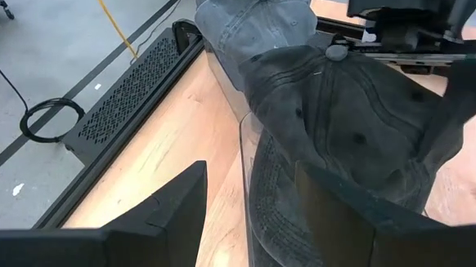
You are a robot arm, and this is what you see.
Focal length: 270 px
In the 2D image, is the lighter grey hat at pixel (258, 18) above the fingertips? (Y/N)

Y

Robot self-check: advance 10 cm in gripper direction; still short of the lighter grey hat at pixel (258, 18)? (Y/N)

Y

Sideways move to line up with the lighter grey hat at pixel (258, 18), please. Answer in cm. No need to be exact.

4 right

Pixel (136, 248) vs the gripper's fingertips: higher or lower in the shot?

lower

